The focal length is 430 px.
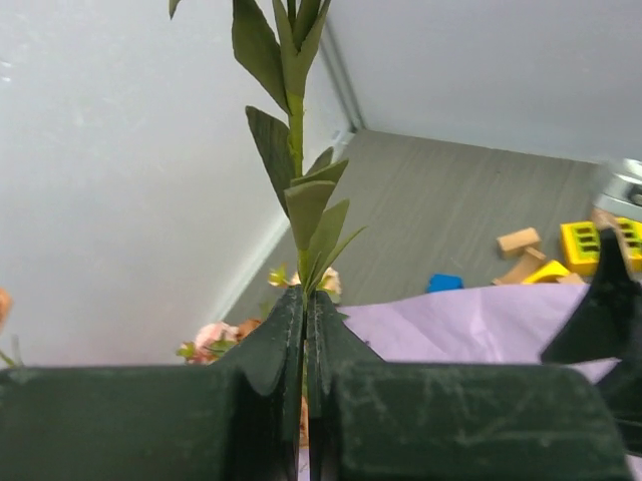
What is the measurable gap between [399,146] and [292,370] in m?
0.805

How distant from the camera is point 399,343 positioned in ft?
1.994

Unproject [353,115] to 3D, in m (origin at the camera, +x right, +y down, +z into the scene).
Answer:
(0.068, -0.262, 0.910)

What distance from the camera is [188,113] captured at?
0.618 m

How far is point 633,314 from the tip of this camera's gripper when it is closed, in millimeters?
296

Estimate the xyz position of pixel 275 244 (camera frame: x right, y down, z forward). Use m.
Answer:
(-0.086, 0.007, 0.807)

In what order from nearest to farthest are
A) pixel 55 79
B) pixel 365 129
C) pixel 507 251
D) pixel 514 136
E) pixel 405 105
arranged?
pixel 55 79 < pixel 507 251 < pixel 514 136 < pixel 405 105 < pixel 365 129

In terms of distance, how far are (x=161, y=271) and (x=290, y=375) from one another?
2.030 ft

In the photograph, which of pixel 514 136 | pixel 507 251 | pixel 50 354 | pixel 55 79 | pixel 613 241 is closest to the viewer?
pixel 613 241

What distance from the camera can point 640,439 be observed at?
252 mm

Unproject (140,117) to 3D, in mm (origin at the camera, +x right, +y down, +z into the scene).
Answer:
(-238, -162, 563)

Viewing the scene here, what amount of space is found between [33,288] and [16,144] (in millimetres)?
170

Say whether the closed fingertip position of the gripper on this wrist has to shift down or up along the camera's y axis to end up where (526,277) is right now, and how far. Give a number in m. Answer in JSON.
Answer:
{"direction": "down", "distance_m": 0.031}

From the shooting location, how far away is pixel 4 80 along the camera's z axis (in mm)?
438

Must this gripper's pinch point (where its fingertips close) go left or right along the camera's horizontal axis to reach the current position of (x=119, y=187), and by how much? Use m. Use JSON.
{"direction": "left", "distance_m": 0.259}

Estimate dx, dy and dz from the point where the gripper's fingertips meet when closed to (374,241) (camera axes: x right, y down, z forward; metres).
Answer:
(0.096, -0.018, 0.580)

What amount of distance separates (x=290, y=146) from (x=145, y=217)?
0.532 m

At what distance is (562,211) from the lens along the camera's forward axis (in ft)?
2.109

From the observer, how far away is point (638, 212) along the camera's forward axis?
24.3cm

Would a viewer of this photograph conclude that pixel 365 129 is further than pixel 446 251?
Yes

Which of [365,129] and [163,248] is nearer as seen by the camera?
[163,248]

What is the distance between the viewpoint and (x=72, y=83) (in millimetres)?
489

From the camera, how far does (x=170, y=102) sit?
59.0 cm

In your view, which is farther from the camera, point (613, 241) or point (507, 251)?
point (507, 251)

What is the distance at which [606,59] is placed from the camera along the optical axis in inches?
22.50

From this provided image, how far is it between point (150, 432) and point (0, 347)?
0.606 m

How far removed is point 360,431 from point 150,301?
0.674m
